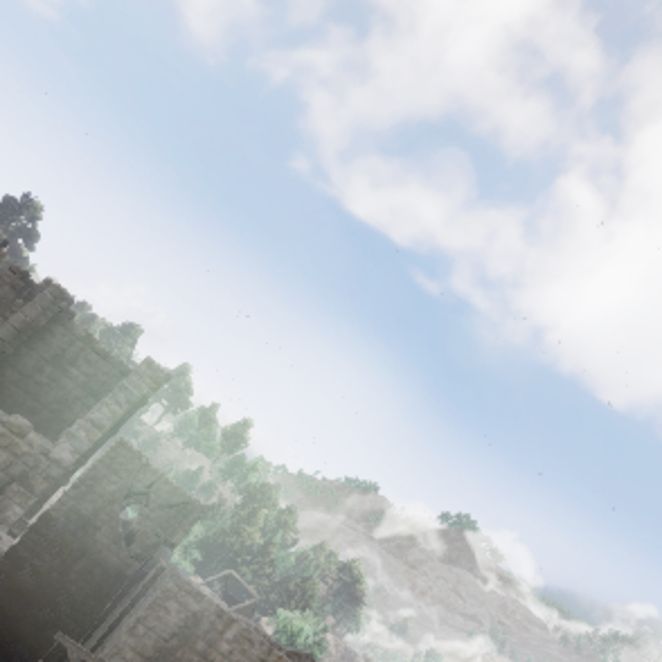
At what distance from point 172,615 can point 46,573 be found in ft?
48.6

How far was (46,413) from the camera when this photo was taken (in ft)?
101

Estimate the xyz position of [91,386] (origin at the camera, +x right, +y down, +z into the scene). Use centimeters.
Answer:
(-949, 237, 3133)

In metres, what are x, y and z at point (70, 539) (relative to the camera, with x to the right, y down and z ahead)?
(-12.17, 10.19, 36.81)

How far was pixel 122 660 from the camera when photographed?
23.5m

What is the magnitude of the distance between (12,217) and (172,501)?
45962 millimetres

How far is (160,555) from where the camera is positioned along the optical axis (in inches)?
1433

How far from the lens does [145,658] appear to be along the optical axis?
23.6 meters

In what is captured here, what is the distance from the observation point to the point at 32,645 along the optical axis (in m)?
35.5

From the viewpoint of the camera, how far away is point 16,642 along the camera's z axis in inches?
1392

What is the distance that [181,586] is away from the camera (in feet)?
80.7

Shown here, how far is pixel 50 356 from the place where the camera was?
31144 mm

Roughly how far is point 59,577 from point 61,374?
11.5 meters

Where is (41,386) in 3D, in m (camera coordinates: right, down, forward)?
(-11.21, 2.32, 30.87)

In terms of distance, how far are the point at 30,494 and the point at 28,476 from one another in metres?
0.51

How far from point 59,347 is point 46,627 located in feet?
46.4

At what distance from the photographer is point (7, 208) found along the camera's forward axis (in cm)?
7785

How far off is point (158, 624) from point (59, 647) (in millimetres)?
14777
